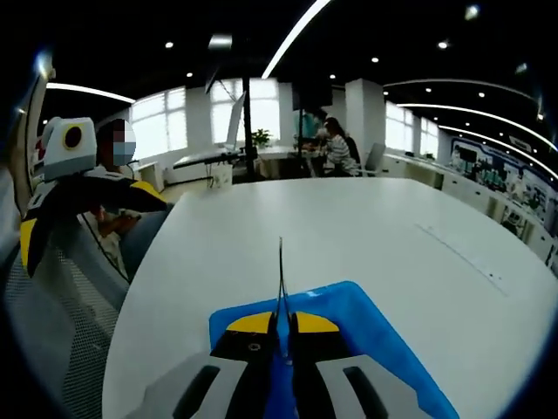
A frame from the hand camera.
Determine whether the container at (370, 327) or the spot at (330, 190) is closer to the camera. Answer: the container at (370, 327)
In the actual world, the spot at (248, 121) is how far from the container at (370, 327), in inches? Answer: 33.4 inches
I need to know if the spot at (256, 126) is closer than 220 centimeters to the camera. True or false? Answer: false
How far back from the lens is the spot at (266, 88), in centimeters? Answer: 344.3 centimeters
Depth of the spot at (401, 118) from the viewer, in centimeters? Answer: 399.0 centimeters
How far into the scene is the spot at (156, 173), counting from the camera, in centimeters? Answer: 299.6 centimeters
